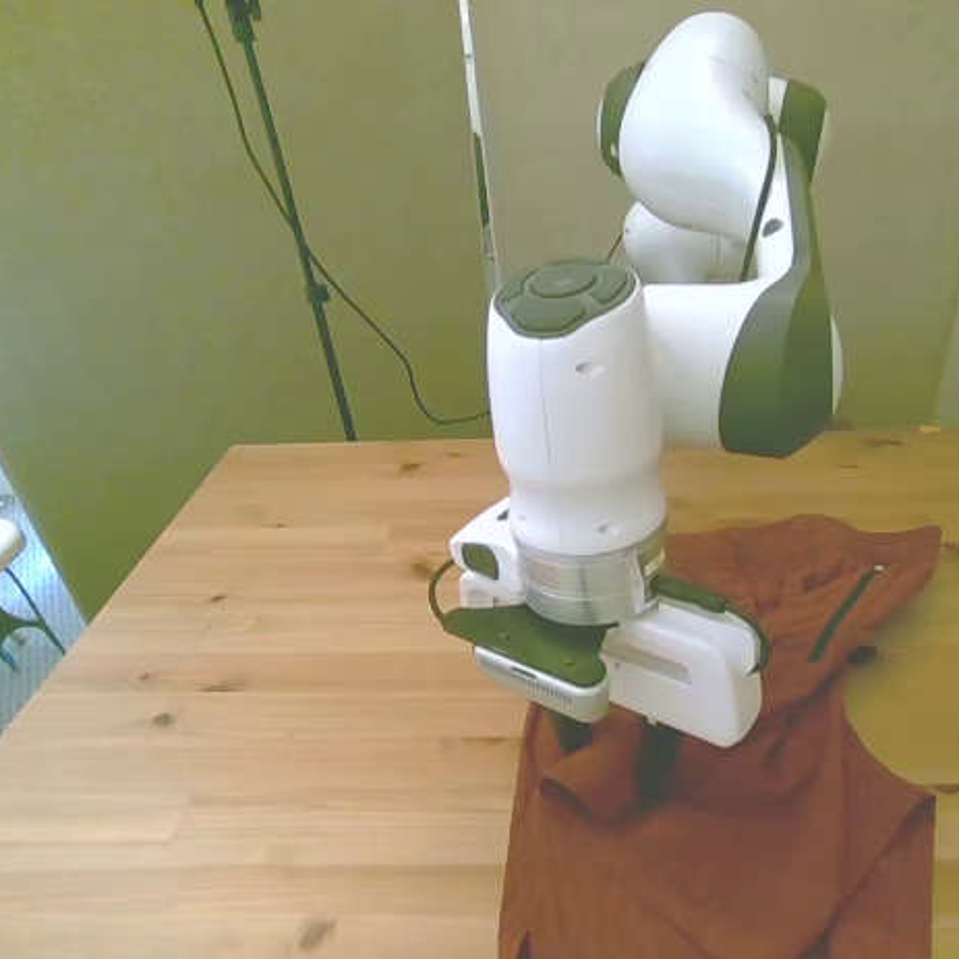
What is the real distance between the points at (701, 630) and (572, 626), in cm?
7.4
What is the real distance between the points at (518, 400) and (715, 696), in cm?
18.9
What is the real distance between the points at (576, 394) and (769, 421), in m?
0.119
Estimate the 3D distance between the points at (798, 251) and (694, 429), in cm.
12.7
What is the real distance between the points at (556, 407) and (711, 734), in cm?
20.6
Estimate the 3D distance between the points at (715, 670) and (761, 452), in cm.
12.5
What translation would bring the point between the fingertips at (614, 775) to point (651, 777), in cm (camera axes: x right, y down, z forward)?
2.2, -1.4, -4.5
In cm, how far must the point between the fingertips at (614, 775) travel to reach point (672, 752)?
6.2
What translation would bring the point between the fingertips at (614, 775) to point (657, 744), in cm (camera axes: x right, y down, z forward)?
2.5, -4.1, -6.6
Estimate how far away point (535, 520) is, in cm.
42.1
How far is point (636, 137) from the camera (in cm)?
58.0
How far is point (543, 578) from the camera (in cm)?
43.5
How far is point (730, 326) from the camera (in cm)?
43.7
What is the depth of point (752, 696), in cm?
45.7
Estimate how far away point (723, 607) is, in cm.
42.4
